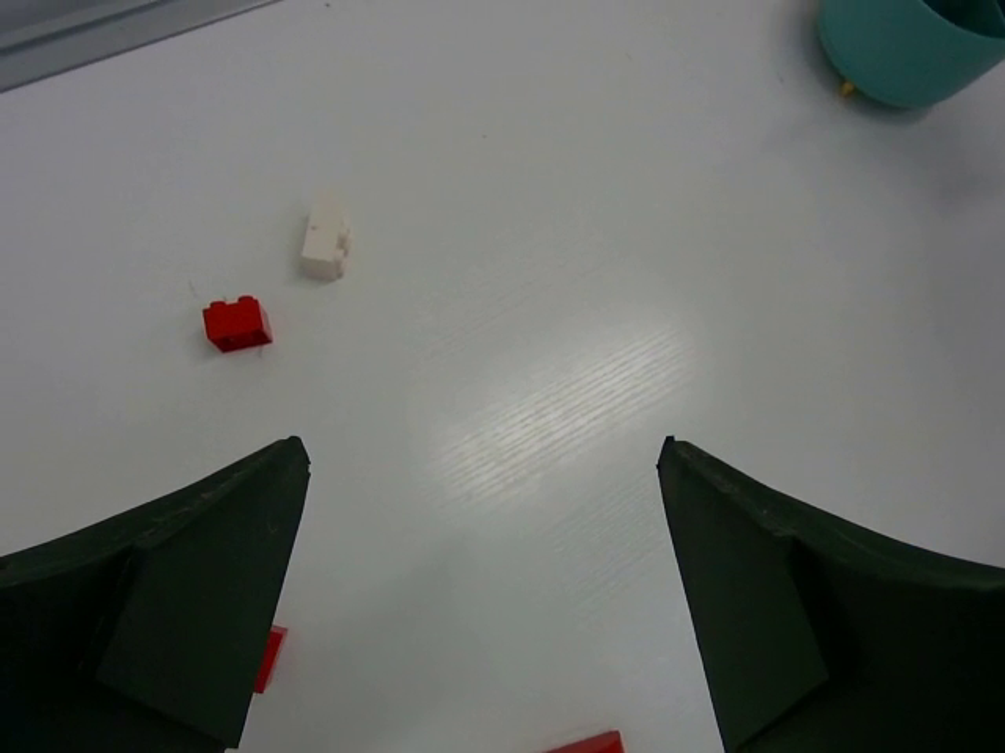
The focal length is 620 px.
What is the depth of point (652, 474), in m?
0.41
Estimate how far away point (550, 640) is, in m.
0.38
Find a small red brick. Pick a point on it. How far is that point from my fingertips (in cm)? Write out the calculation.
Where the fingertips would meet: pixel (480, 453), depth: about 14.9 cm
Small red brick: pixel (236, 323), depth: about 35.6 cm
Forward = object depth - fingertip depth = 35.6 - 14.9 = 20.7 cm
Right of the fingertips: about -15.1 cm
Down from the fingertips: about -4.9 cm
Total distance = sqrt(forward^2 + right^2 + down^2) = sqrt(20.7^2 + (-15.1)^2 + (-4.9)^2) = 26.1 cm
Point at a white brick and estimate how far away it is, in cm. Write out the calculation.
Location: (325, 239)
Edges: (318, 280), (334, 205)
Size in pixels = sqrt((334 - 318)^2 + (280 - 205)^2) = 77 px
Real size: about 4.9 cm
Distance = focal length * real size / size in pixels = 620 * 4.9 / 77 = 39.5 cm
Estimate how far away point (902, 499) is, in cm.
43.9
